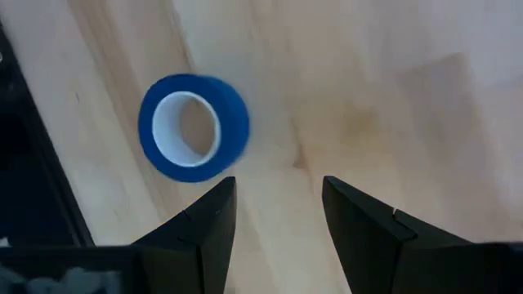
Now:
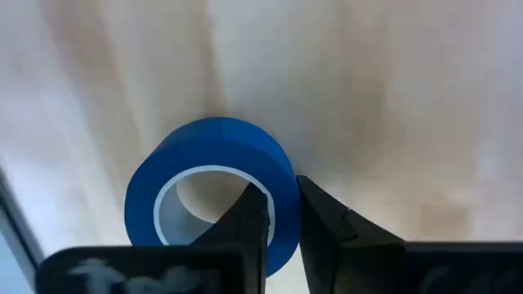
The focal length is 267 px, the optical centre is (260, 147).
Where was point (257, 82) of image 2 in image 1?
[220, 63]
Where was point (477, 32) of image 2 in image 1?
out of view
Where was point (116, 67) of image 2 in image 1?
[139, 80]
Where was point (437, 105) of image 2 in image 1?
[326, 44]
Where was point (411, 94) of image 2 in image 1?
[308, 42]
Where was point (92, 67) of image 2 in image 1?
[125, 85]
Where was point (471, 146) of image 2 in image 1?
[357, 63]
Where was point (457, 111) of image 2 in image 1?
[339, 44]
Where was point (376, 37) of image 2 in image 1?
[278, 17]
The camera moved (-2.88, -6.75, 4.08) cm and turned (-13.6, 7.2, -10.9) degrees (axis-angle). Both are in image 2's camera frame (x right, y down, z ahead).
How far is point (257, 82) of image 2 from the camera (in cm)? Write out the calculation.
In image 1: (220, 63)
Lens distortion: small
Without the rotation = (220, 63) rotated by (13.6, -7.2, 10.9) degrees = (204, -28)
Disparity in y = -28 - 82 = -110 px
Pixels from centre = -28 - 147 = -175 px
Depth = (focal length * move down - pixels from centre * move ahead) / disparity = (267 * (-6.75) - (-175) * 4.08) / (-110) = (-1802.25 - (-714)) / (-110) = -1088.25 / (-110) = 9.9 cm
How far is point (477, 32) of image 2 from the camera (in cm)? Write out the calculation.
In image 1: out of view, so can't triangulate
Depth ~ 8.1 cm
